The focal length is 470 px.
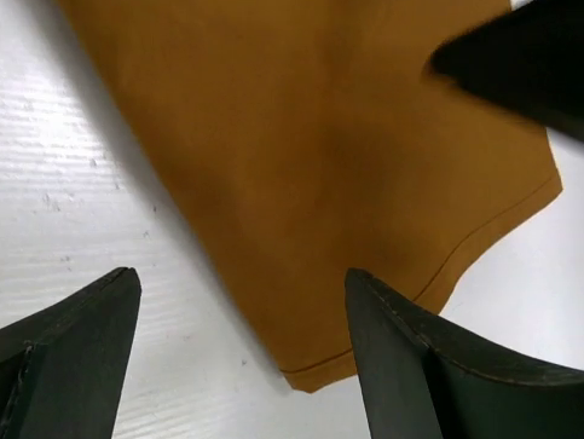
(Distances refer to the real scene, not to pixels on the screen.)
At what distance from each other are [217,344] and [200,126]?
0.345ft

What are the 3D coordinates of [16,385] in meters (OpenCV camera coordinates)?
(-0.044, 0.026, 0.072)

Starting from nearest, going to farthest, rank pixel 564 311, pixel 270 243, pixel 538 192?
pixel 270 243 < pixel 538 192 < pixel 564 311

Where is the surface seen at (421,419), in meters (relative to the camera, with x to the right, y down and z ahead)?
(0.022, 0.034, 0.081)

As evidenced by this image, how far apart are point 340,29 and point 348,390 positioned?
202 mm

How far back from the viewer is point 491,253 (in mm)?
377

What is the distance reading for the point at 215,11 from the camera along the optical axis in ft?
0.683

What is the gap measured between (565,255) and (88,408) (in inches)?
18.06

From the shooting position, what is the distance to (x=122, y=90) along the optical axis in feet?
0.639

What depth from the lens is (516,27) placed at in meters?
0.170

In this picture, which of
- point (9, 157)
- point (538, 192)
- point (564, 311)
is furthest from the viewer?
point (564, 311)

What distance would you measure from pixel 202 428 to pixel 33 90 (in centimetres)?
17.1

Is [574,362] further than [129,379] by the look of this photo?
Yes

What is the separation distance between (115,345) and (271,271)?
0.382 ft

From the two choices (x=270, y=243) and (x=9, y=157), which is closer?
(x=9, y=157)

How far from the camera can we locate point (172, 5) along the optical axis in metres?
0.198

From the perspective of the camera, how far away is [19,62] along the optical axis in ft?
0.610

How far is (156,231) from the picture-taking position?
21.6cm

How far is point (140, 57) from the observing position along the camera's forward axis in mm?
195

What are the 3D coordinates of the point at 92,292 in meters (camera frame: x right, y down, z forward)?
(-0.050, 0.018, 0.115)

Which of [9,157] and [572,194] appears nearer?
[9,157]

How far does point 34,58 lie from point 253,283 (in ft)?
0.454

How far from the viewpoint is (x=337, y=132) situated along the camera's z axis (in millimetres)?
253
